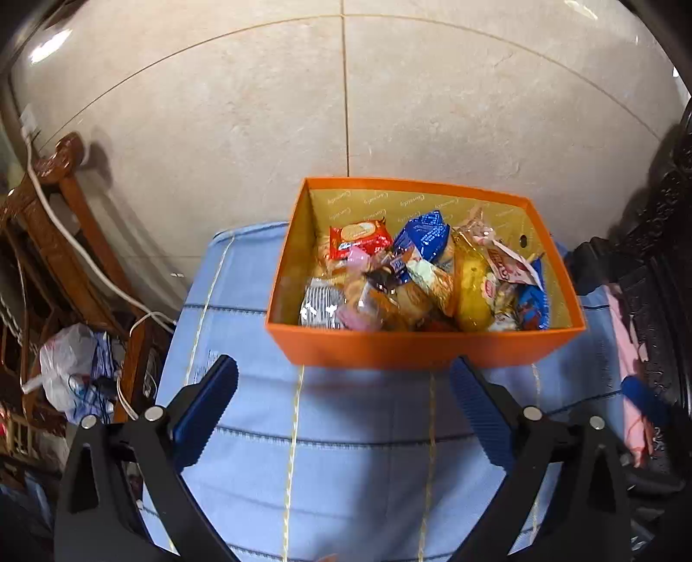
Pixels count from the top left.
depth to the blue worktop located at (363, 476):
24 cm
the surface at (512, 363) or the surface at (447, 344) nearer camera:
The surface at (447, 344)
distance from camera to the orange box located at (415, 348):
23 cm
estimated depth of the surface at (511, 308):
28 cm
